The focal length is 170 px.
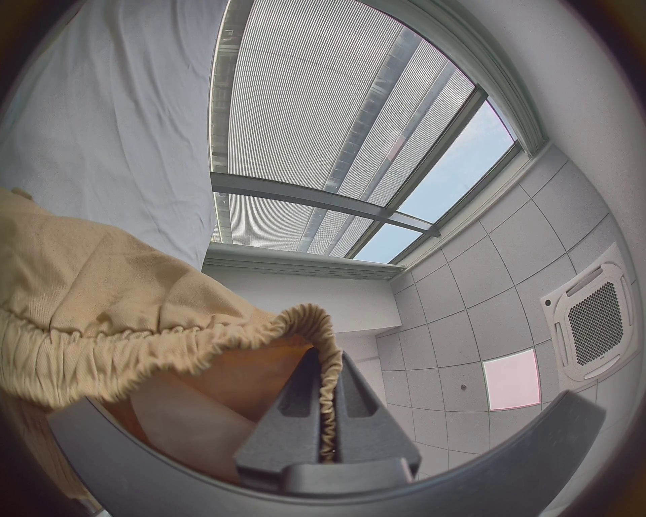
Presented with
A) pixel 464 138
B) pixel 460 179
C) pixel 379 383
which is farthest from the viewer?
pixel 379 383

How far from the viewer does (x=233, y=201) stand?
4.396ft

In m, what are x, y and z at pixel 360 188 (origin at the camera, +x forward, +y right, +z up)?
(1.531, 0.345, 0.650)

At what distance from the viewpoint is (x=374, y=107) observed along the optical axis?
2.988 ft

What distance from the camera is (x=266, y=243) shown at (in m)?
1.89

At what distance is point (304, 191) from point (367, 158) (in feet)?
1.92

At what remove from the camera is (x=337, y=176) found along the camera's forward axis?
4.586ft

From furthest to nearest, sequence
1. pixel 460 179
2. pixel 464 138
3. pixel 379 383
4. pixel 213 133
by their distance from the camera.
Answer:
pixel 379 383, pixel 460 179, pixel 464 138, pixel 213 133

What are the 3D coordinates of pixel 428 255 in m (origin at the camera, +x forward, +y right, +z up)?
(2.185, 1.446, 0.041)

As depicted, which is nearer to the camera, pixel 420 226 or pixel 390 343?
pixel 420 226

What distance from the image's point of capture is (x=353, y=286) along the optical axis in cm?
255.8

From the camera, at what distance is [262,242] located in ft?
6.14

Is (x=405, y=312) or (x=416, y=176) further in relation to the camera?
(x=405, y=312)

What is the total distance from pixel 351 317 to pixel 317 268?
0.82 m

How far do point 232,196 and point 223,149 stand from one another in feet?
1.24

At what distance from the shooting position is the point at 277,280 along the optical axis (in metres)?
2.16

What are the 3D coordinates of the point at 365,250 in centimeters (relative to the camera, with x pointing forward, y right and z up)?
(235.3, 58.4, 11.0)

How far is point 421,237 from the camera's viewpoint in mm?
2237

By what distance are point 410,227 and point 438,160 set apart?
2.691ft

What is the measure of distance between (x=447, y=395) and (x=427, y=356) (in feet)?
1.87

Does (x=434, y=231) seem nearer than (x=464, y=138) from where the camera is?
No

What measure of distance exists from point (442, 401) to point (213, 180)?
3.28 meters

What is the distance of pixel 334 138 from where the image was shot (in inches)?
43.29
